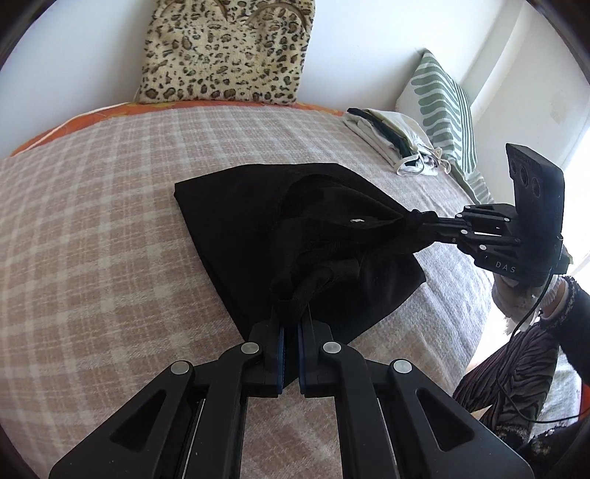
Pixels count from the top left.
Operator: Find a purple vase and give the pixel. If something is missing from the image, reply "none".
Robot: none
